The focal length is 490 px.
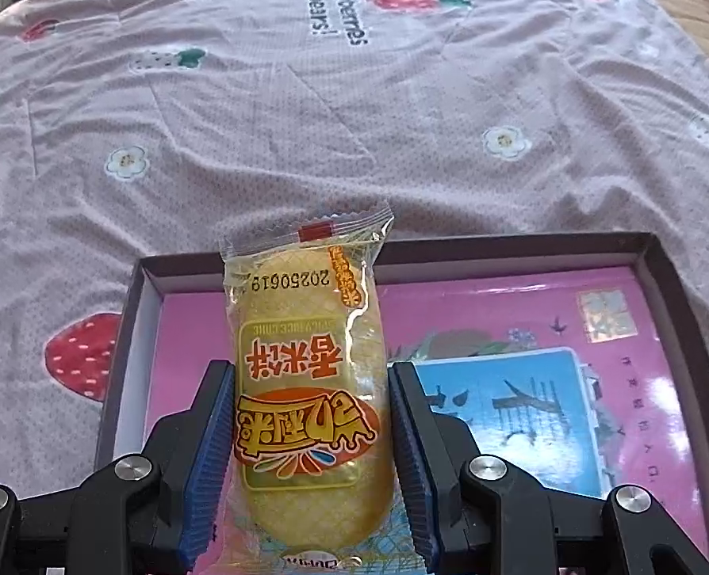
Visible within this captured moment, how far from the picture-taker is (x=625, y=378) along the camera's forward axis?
9.41 inches

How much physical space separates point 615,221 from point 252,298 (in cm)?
27.1

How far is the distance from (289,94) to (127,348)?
23.3cm

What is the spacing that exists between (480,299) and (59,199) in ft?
0.962

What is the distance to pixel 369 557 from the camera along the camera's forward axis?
10.7cm

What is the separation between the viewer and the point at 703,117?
36.3 cm

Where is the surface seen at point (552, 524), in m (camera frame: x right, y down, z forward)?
(0.032, 0.039, 0.068)

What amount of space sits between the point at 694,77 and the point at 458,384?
45.1 cm

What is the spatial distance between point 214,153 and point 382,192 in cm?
12.3

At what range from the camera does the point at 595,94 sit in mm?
354

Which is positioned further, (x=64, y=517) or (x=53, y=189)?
(x=53, y=189)

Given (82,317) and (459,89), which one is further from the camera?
(459,89)

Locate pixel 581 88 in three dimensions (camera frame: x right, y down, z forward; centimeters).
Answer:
(19.7, -16.4, 36.1)

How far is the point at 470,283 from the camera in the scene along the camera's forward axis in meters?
0.272

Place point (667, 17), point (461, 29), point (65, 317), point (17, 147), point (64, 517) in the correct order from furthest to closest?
point (667, 17) > point (461, 29) > point (17, 147) > point (65, 317) > point (64, 517)

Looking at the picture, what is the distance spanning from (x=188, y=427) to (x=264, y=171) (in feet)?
0.782

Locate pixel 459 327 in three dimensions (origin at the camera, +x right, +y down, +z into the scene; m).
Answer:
(0.056, 0.022, 0.259)

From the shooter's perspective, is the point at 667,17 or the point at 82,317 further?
the point at 667,17

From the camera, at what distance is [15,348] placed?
0.245 m

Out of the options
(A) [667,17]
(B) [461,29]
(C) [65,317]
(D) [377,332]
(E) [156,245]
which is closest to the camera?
(D) [377,332]

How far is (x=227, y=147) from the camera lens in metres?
0.326

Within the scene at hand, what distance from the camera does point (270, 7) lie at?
1.478ft

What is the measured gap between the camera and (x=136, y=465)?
0.256 ft
